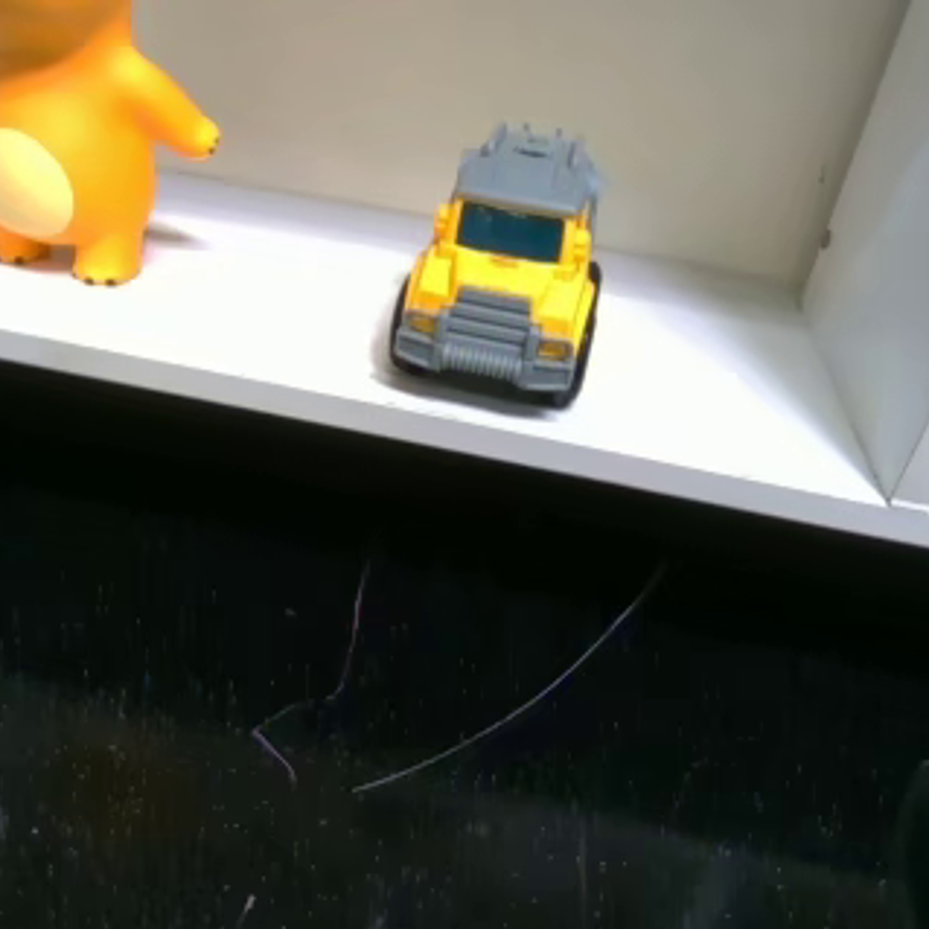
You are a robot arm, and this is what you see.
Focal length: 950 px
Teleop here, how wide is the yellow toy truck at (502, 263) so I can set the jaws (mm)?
Approx. 53 millimetres.
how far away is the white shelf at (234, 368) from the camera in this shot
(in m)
Approx. 0.305 metres.
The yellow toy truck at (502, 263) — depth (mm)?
Approx. 285 millimetres.
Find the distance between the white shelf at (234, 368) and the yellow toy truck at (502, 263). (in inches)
Approx. 3.6 inches.
